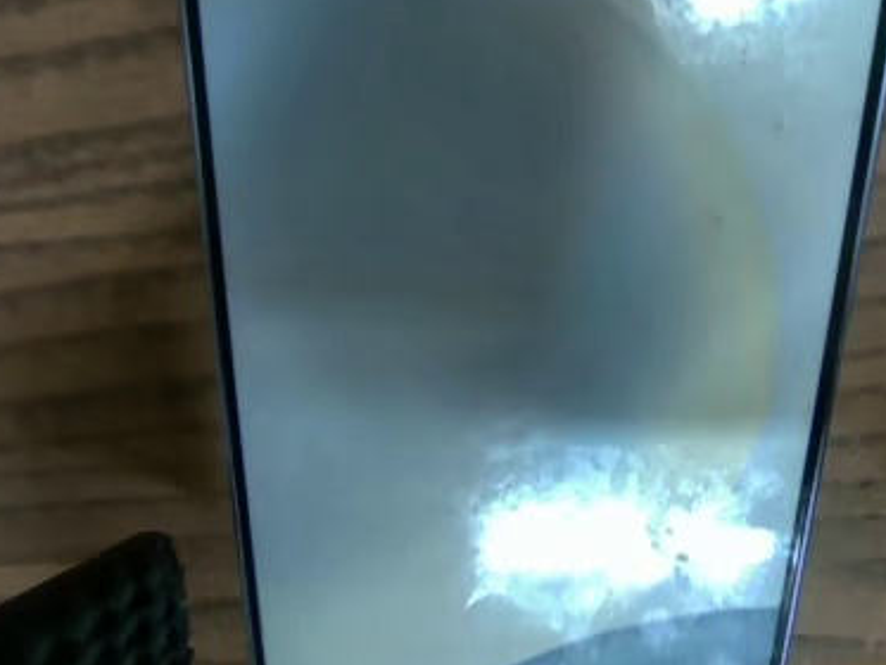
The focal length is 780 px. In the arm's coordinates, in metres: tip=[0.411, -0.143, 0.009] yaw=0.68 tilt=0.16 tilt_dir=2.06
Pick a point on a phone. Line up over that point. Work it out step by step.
Phone: at (538, 72)
Going straight down, the gripper lands at: (549, 541)
Offset right in the picture ~ -0.001 m
Offset up in the picture ~ 0.059 m
Picture right, in the arm's axes = (cos(yaw), sin(yaw)) = (cos(0.68), sin(0.68)) = (0.778, 0.629)
Picture up, in the arm's axes = (-sin(yaw), cos(yaw)) = (-0.629, 0.778)
Move = offset right * picture right + offset up * picture up = -0.001 * (0.778, 0.629) + 0.059 * (-0.629, 0.778) = (-0.038, 0.045) m
New position = tip + move = (0.411, -0.143) + (-0.038, 0.045) = (0.373, -0.098) m
Distance to move = sqrt((-0.038)**2 + 0.045**2) = 0.059 m
Lined up already (within 0.02 m)? 0.059 >= 0.02, so no
